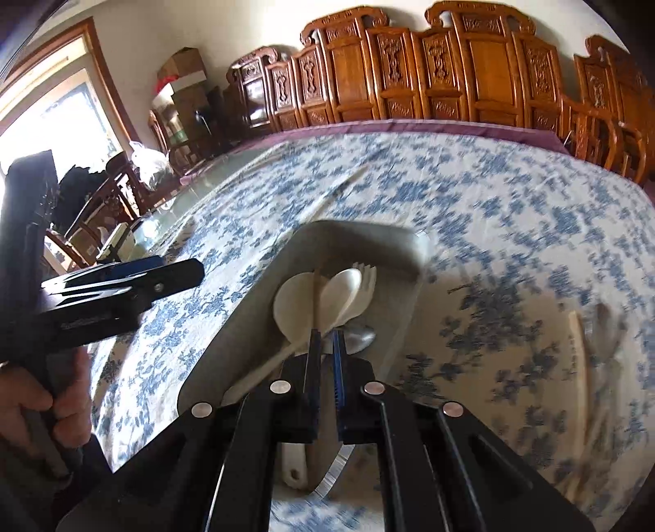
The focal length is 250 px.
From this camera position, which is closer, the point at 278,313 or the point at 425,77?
the point at 278,313

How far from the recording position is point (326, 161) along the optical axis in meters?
0.48

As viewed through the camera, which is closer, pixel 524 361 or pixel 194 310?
pixel 524 361

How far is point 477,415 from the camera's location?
0.13 meters

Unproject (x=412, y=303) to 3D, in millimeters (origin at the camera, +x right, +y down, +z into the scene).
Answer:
(73, 23, 204)

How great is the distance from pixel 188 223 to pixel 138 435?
1.345 feet

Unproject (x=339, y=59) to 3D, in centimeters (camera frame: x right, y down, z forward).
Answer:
(7.1, -111.1, 93.7)

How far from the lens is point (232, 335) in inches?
6.98

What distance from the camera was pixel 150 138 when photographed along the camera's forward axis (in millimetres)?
1420

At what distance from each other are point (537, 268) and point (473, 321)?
3.94 inches

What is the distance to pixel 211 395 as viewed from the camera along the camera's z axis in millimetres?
160

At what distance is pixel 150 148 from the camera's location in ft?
4.68

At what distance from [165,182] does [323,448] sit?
73.59 inches

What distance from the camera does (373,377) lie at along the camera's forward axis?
0.09m

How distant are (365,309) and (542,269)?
18.6 centimetres

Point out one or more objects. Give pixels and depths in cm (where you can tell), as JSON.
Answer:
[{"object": "metal tray", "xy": [360, 235], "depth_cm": 22.1}, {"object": "metal spoon", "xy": [360, 337], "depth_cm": 19.3}, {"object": "white fork", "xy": [367, 273], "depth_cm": 20.6}, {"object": "wooden chopstick", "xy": [315, 297], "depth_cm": 20.6}, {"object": "metal utensil", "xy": [609, 327]}]

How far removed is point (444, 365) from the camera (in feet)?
0.53

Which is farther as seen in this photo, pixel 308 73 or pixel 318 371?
pixel 308 73
